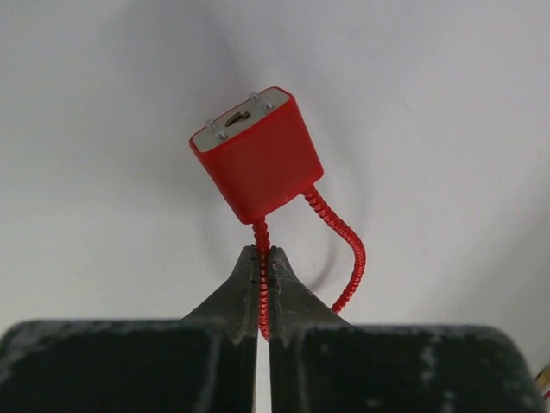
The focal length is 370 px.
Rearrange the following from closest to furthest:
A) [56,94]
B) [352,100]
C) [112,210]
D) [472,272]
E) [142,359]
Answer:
[142,359]
[56,94]
[112,210]
[352,100]
[472,272]

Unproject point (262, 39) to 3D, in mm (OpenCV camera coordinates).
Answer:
(-4, -56, 125)

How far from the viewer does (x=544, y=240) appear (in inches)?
11.91

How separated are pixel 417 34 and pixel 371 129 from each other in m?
0.04

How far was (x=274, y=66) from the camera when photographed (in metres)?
0.13

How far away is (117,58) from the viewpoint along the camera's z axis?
0.11 m

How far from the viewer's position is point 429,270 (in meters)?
0.25

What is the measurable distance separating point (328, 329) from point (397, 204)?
0.18 m

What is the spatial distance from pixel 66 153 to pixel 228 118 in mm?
52

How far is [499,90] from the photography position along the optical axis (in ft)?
0.62

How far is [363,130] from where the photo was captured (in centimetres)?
16.3

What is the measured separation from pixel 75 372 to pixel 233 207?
93mm

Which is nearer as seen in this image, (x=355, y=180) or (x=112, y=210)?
(x=112, y=210)

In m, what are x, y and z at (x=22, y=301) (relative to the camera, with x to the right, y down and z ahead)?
(-0.093, 0.035, 0.134)

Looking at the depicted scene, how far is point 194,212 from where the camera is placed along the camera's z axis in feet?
0.48

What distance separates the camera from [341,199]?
178 millimetres

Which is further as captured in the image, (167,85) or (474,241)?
(474,241)

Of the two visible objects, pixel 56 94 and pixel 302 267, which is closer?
pixel 56 94

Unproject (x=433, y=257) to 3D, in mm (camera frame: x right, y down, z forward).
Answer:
(103, 33, 242)

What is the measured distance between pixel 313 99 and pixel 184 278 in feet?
0.30

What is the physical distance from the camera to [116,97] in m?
0.11

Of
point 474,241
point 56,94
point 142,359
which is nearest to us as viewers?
point 142,359

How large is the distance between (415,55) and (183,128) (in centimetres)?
10.1
